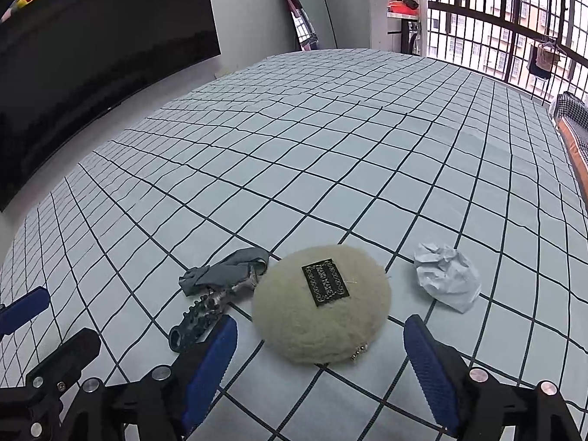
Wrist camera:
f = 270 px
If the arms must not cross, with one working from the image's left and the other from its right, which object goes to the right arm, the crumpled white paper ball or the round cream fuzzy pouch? the crumpled white paper ball
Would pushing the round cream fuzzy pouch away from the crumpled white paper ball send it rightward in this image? no
